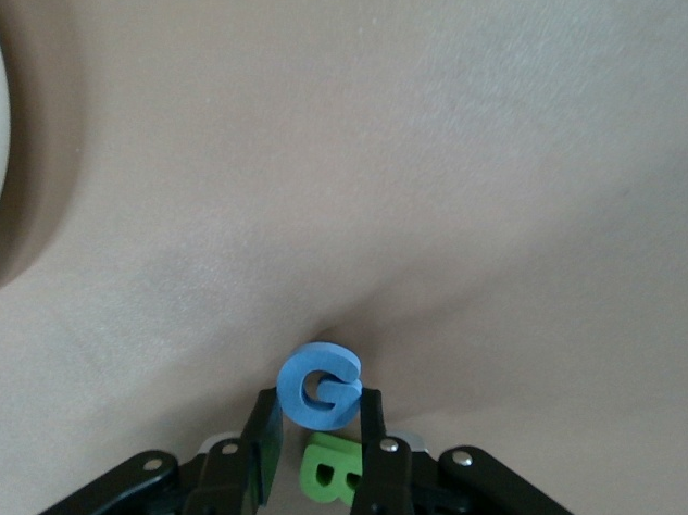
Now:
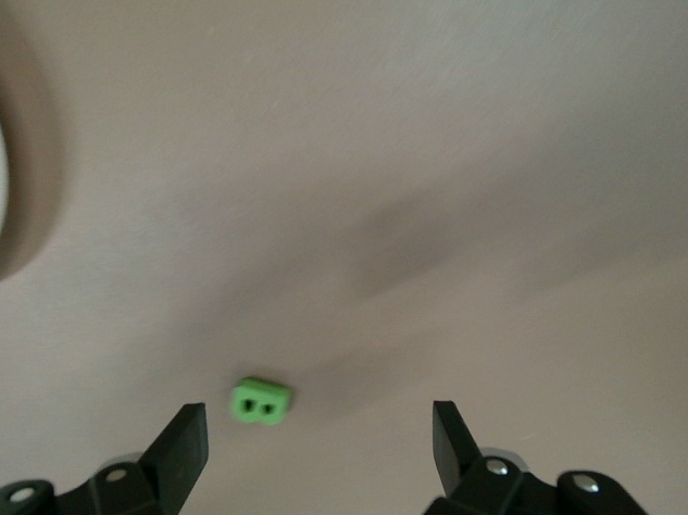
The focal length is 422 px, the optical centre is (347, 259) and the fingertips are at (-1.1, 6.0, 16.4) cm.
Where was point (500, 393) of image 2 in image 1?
out of view
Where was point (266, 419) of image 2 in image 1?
[347, 495]
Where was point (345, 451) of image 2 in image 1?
out of view
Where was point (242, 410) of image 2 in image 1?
[319, 482]
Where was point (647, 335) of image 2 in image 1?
out of view
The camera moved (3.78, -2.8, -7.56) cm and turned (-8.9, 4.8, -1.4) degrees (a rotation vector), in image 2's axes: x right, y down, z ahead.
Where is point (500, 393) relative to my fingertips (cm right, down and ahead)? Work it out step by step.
In image 1: out of view, so can't triangulate
Estimated depth ≈ 24.7 cm
Right of the camera = (x − centre x) × depth ÷ focal length = (500 − 347) × 24.7 ÷ 422 = 9.0 cm
Down from the camera = (y − centre y) × depth ÷ focal length = (393 − 259) × 24.7 ÷ 422 = 7.8 cm
From the fingertips = (right, down, depth) − fingertips = (9.0, 7.8, 24.7) − (-1.1, 6.0, 16.4) = (10.1, 1.8, 8.3) cm
Would closing now pinch that exact spot? no
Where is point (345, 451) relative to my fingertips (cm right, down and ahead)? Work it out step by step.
In image 1: out of view, so can't triangulate
Estimated depth ≈ 26.5 cm
Right of the camera = (x − centre x) × depth ÷ focal length = (345 − 347) × 26.5 ÷ 422 = -0.1 cm
Down from the camera = (y − centre y) × depth ÷ focal length = (451 − 259) × 26.5 ÷ 422 = 12.1 cm
From the fingertips = (right, down, depth) − fingertips = (-0.1, 12.1, 26.5) − (-1.1, 6.0, 16.4) = (1.0, 6.1, 10.1) cm
Would closing now pinch that exact spot? no
